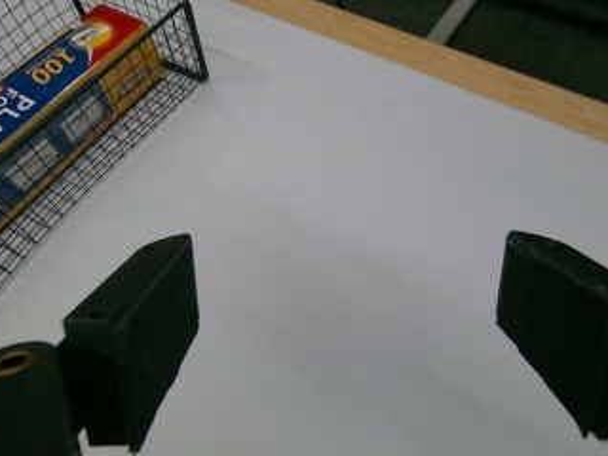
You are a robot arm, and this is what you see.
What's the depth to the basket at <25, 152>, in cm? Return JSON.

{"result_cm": 28.9}

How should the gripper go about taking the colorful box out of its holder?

Grip it gently by its sides and lift it straight up so it doesn't catch on the wire mesh or get crushed.

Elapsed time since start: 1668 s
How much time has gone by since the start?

1668 seconds have gone by since the start.

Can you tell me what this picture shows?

A robot gripper's two dark jaws are open above a mostly bare white tabletop, with a black wire basket holding a colorful box in the upper left corner.

